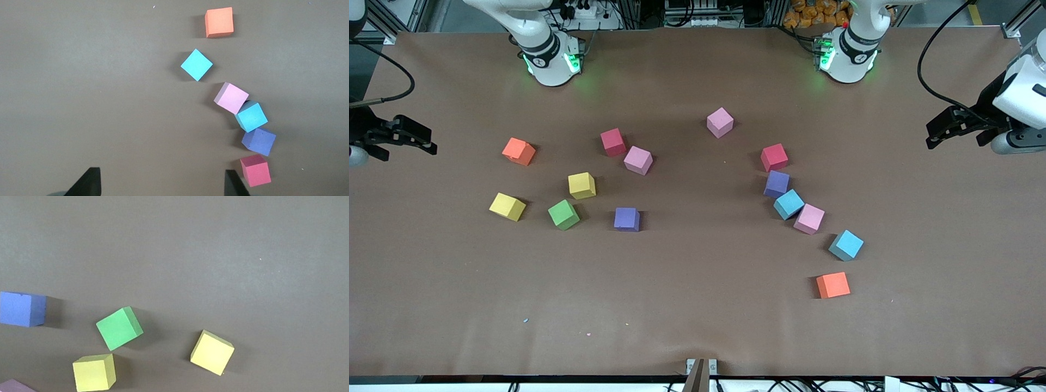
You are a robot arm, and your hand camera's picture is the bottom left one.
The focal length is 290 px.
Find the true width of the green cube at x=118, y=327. ~7.3 centimetres
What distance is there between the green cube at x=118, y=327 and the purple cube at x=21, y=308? ~18.3 centimetres
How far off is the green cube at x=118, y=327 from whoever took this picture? ~52.8 centimetres
